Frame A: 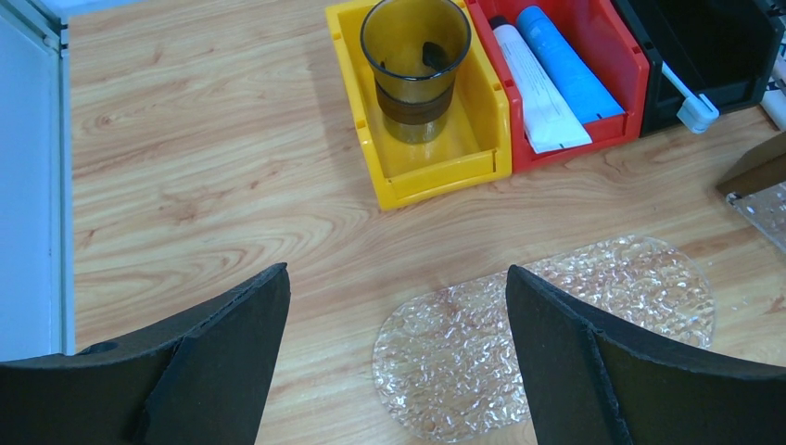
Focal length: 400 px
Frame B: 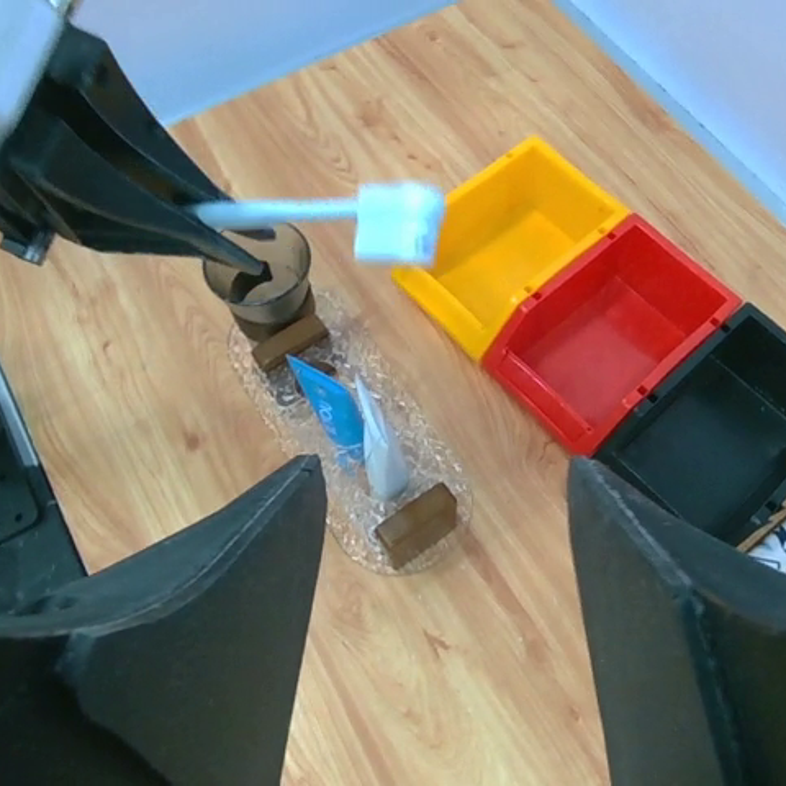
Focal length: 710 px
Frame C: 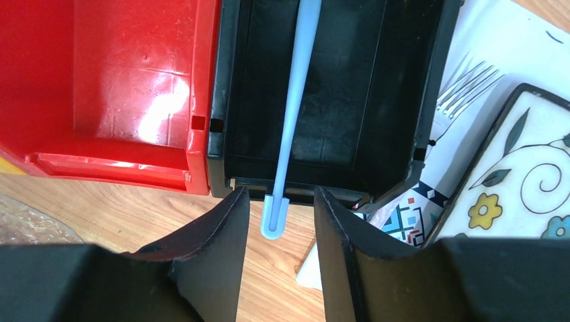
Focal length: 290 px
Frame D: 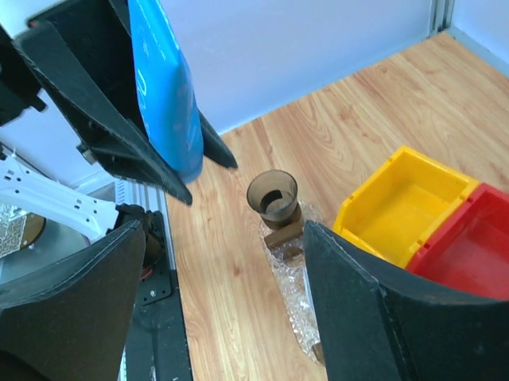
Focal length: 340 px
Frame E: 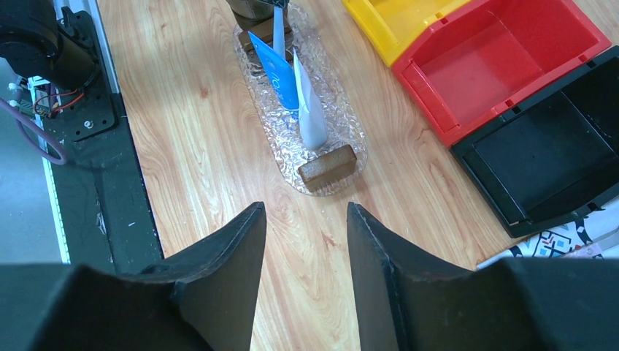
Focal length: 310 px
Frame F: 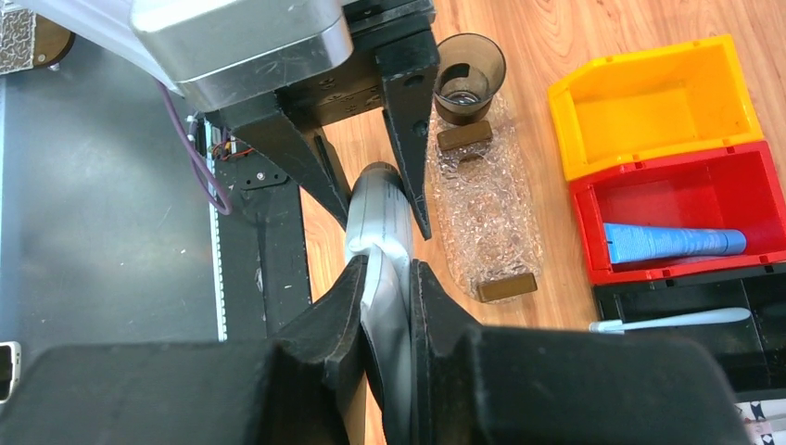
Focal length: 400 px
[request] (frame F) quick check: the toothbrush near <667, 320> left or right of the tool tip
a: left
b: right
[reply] b
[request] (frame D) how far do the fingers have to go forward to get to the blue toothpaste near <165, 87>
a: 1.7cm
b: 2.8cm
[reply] b
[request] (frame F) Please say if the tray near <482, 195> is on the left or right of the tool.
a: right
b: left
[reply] a
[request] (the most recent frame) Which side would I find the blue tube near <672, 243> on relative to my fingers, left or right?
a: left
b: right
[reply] b
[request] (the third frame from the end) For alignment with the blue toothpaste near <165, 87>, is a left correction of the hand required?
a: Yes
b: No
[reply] a
